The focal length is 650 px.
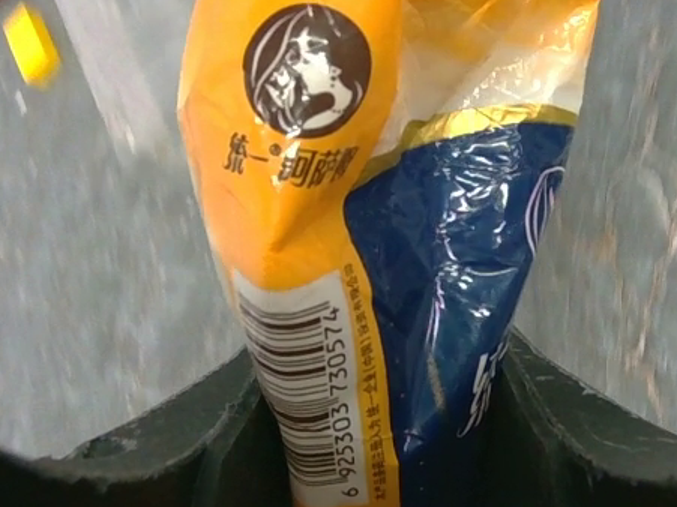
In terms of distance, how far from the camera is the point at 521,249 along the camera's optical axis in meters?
0.092

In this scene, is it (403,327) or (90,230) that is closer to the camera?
(403,327)

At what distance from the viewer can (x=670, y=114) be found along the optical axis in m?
0.240

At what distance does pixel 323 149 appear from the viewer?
6.7 centimetres

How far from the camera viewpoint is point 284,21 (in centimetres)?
6.4

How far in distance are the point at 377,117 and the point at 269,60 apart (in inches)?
0.51

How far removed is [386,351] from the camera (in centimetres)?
8.1

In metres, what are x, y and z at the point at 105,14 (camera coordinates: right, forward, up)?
(-0.111, 0.321, 0.116)

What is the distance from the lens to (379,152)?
79mm

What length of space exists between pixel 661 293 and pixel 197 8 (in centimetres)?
21.3

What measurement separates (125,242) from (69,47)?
0.158 meters

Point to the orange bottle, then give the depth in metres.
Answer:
[385, 179], 0.083 metres

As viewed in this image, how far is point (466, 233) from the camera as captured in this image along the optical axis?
8.9 cm

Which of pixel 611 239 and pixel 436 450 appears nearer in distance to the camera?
pixel 436 450

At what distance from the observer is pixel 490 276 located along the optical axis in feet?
0.295

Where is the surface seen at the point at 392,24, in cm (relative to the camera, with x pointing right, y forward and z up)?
(0.6, 6.7, 2.4)

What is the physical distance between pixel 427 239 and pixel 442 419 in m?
0.024
